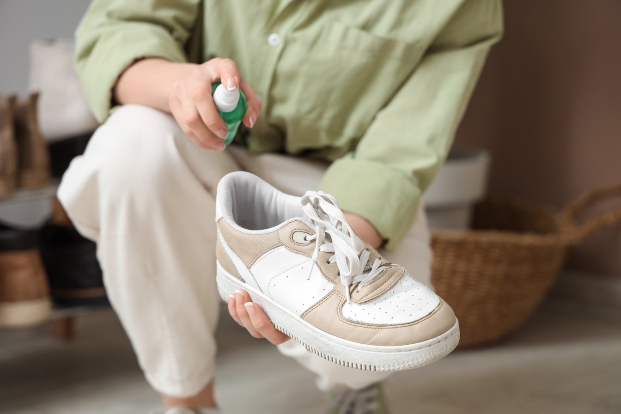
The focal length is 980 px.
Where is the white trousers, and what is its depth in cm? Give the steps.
Pixel: (179, 241)
Endpoints: (83, 155), (359, 387)
Apparent span = √((359 - 83)² + (387 - 155)²) = 361 px
Physical span ≈ 42.3 cm
Depth = focal length × physical span / apparent span = 980 × 42.3 / 361 = 114.8 cm
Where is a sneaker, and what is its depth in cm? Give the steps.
Pixel: (325, 280)
Endpoints: (217, 205), (439, 358)
Apparent span = √((439 - 217)² + (358 - 205)²) = 270 px
Physical span ≈ 25.5 cm
Depth = focal length × physical span / apparent span = 980 × 25.5 / 270 = 92.6 cm
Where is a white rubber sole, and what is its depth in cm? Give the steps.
Pixel: (339, 343)
Endpoints: (222, 297), (436, 361)
Apparent span = √((436 - 222)² + (361 - 297)²) = 223 px
Physical span ≈ 20.7 cm
Depth = focal length × physical span / apparent span = 980 × 20.7 / 223 = 91.0 cm
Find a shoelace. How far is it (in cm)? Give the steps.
Pixel: (338, 242)
Endpoints: (307, 191), (366, 284)
Apparent span = √((366 - 307)² + (284 - 191)²) = 110 px
Physical span ≈ 10.4 cm
Depth = focal length × physical span / apparent span = 980 × 10.4 / 110 = 92.7 cm
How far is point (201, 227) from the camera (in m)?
1.154
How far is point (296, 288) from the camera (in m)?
0.932
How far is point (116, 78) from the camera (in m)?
1.117
